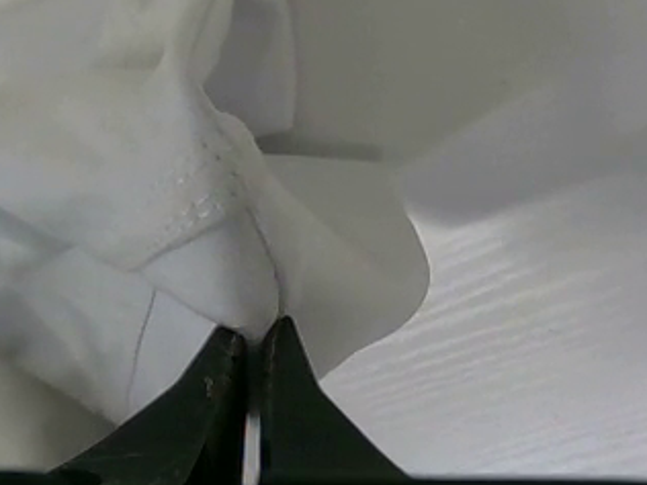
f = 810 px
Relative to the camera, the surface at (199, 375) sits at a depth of 4.4 in.
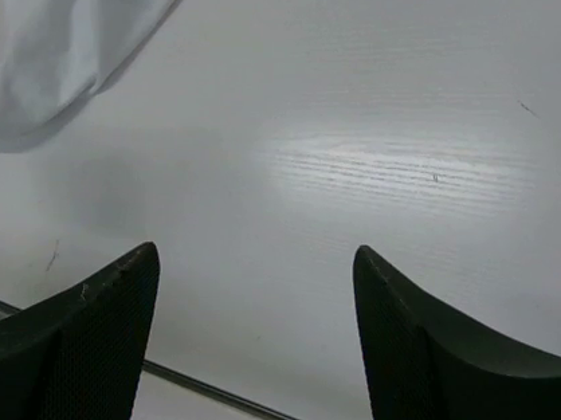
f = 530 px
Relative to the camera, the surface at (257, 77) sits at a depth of 17.2 in.
